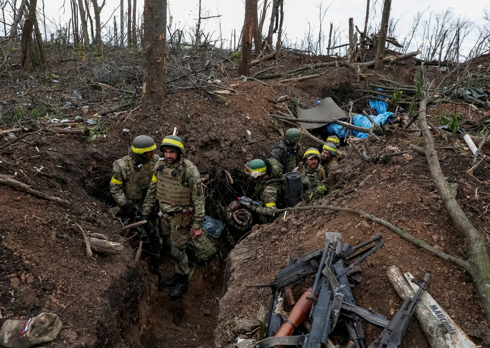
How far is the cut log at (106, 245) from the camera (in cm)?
372.3
